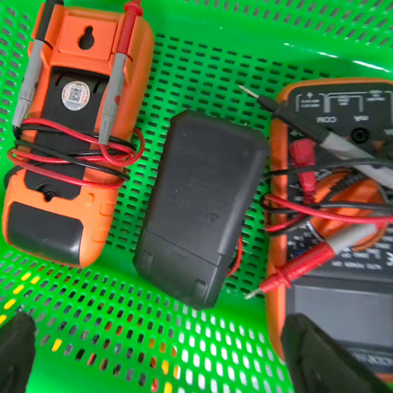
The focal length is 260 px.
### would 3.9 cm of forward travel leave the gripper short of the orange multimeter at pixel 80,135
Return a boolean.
True

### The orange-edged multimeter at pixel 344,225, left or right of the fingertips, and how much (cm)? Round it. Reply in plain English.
Lining my fingers up with the orange-edged multimeter at pixel 344,225 takes a sideways move of 10 cm to the right.

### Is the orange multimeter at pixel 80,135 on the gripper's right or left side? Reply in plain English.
The orange multimeter at pixel 80,135 lies to the gripper's left.

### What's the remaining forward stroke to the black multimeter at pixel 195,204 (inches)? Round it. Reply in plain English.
To be level with the black multimeter at pixel 195,204, the gripper must still advance 3 in.

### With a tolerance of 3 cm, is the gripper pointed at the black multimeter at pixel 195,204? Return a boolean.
True

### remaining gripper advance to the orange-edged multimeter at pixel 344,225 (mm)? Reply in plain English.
The gripper's remaining advance to be level with the orange-edged multimeter at pixel 344,225 is 63 mm.

